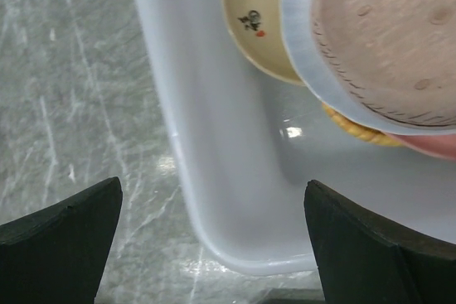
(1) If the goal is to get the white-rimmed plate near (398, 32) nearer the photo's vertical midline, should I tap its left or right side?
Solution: right
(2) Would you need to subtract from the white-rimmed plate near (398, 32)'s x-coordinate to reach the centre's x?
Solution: yes
